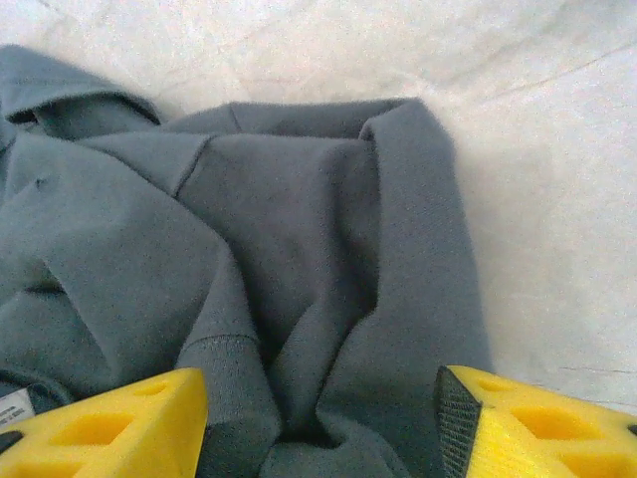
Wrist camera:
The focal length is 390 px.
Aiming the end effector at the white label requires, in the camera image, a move down.
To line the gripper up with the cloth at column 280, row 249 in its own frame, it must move 15mm up.
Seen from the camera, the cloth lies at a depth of 124mm.
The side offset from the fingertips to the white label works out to 92mm to the left.
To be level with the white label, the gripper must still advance 15mm.
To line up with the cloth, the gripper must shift left.
